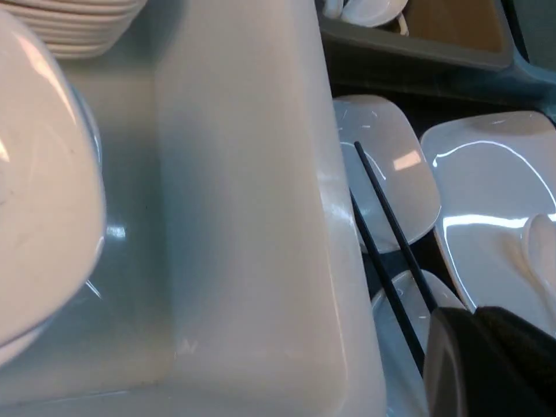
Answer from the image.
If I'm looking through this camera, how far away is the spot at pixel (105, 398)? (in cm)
28.8 centimeters
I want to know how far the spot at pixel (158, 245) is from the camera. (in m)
0.333 meters
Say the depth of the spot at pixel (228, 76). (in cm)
27.4 centimeters
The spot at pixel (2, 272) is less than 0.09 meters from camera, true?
no
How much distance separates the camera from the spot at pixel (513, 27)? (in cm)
66.6 centimeters
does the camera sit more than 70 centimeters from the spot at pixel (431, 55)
no
